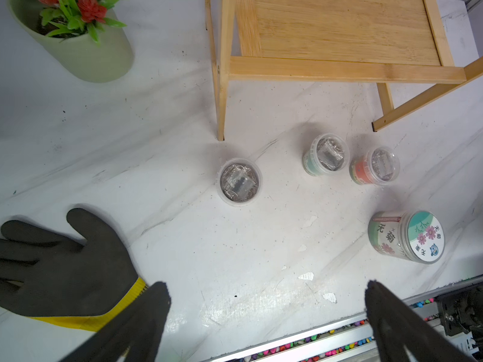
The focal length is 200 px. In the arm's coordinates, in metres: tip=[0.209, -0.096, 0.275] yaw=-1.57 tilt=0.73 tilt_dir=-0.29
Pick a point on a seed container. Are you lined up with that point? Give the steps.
Seed container: pixel (407, 236)
Where the gripper would land if lowered straight down: (231, 245)
Offset right in the picture ≈ 0.274 m
Offset up in the picture ≈ 0.013 m
Picture right, in the arm's axes = (cos(yaw), sin(yaw)) = (cos(-1.57), sin(-1.57)) = (0.001, -1.000)
Picture up, in the arm's axes = (-sin(yaw), cos(yaw)) = (1.000, 0.001)
Move = offset right × picture right + offset up × picture up = 0.274 × (0.001, -1.000) + 0.013 × (1.000, 0.001) = (0.013, -0.274) m
Target = tip + move = (0.209, -0.096) + (0.013, -0.274) = (0.222, -0.370) m
Distance to move = √(0.013² + (-0.274)²) = 0.274 m
Lined up (within 0.02 m)? 0.274 ≥ 0.02, so no
